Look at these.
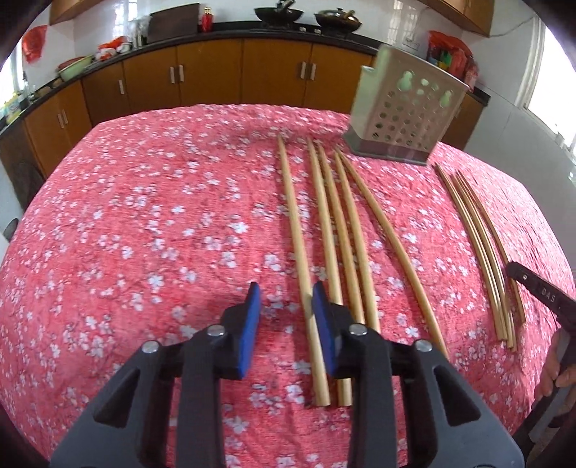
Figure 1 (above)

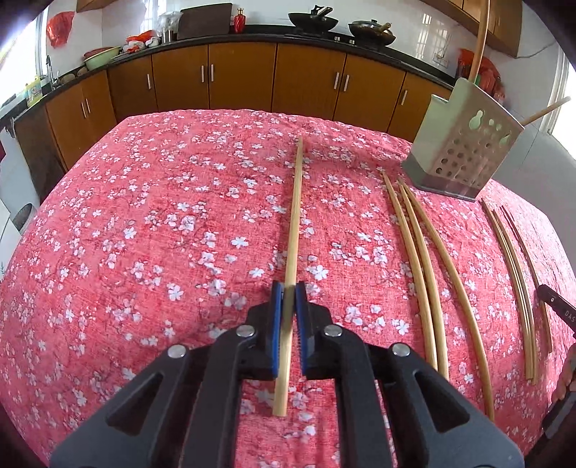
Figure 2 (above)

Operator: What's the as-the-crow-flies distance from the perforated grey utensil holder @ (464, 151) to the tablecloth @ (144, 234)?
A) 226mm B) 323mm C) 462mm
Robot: B)
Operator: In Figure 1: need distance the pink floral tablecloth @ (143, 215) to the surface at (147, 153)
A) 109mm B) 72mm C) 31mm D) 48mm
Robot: A)
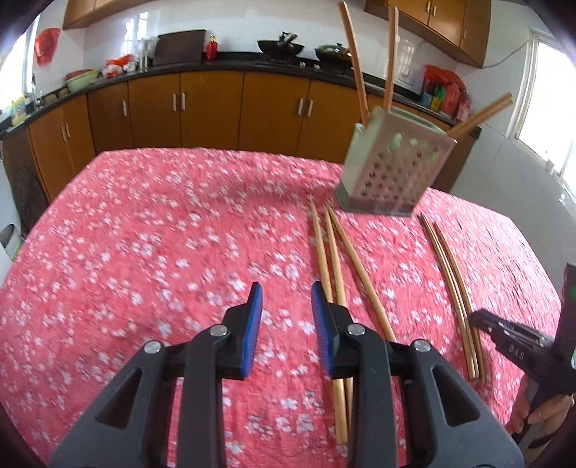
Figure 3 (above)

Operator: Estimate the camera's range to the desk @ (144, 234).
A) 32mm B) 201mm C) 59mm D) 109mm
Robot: B)
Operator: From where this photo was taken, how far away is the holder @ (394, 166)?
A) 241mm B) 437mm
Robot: A)
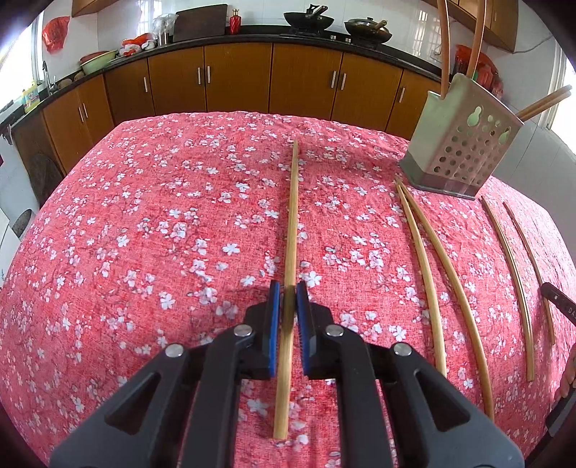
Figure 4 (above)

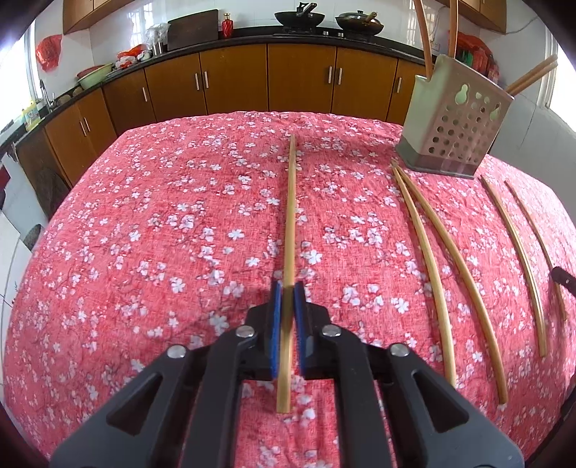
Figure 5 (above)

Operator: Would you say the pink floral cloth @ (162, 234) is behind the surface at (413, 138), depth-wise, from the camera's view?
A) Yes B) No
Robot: B)
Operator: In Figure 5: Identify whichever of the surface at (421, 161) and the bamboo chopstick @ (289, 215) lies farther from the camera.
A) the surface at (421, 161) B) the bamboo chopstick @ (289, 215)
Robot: A)
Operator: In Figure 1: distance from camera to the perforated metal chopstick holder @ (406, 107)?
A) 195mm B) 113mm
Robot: A)
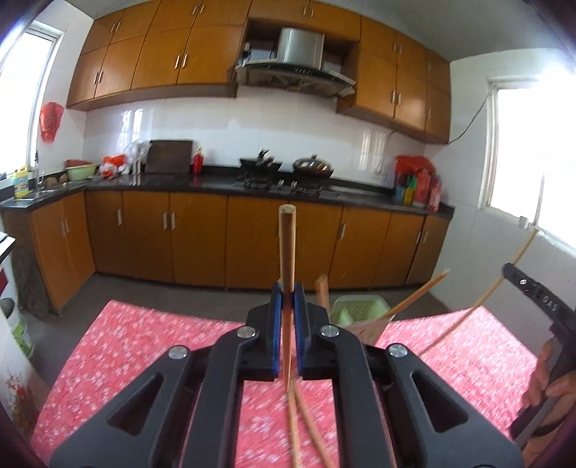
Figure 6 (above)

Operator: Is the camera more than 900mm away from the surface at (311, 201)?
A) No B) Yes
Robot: B)
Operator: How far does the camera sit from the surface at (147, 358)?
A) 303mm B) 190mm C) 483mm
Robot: A)
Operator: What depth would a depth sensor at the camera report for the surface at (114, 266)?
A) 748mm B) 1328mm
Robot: B)
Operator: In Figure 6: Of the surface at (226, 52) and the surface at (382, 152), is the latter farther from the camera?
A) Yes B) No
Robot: A)
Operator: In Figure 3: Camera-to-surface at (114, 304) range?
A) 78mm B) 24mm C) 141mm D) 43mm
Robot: C)
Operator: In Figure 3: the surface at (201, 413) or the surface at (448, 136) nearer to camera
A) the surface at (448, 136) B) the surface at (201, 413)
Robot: B)
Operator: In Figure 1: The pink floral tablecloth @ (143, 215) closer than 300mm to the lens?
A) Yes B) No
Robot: A)
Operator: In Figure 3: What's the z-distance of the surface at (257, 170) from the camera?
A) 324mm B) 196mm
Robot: A)
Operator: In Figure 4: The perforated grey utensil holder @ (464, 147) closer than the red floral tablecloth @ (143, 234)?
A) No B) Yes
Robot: A)
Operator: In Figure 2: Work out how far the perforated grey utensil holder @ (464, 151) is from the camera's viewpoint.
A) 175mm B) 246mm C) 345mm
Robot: A)
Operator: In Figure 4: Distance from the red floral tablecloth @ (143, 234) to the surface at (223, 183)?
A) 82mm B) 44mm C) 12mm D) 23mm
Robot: A)
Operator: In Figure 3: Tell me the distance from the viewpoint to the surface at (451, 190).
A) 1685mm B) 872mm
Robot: A)
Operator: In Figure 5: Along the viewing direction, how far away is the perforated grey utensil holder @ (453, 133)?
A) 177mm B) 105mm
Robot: A)
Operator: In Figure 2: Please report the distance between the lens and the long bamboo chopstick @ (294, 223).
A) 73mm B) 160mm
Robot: B)
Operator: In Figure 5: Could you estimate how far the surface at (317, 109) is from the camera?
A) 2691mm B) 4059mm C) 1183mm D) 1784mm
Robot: C)
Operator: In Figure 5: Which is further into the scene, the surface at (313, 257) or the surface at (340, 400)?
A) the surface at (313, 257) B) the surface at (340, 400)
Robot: A)
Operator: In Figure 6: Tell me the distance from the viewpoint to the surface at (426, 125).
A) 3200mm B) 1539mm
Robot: B)
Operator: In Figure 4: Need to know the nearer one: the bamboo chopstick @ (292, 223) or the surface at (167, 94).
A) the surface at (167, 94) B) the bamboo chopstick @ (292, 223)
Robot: B)
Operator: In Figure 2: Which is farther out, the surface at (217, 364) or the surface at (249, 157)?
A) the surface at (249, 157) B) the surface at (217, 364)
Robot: A)
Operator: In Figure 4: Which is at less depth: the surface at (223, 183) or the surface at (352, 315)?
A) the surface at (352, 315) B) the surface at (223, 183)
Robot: A)
